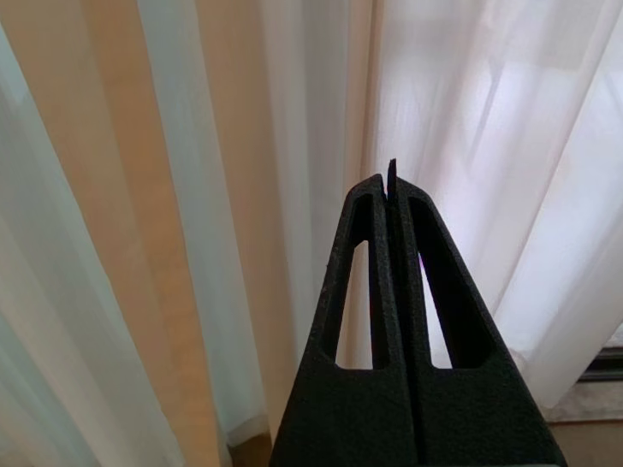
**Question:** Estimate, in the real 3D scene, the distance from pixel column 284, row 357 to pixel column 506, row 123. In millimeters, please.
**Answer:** 397 mm

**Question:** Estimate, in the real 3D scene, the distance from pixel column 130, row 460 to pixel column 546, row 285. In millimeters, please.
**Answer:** 695 mm

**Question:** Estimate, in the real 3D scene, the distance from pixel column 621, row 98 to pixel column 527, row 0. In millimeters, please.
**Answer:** 200 mm

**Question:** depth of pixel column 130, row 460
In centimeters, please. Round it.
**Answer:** 79 cm

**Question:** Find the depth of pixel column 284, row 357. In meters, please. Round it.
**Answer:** 0.72 m

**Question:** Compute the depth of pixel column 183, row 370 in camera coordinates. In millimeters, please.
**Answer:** 555 mm

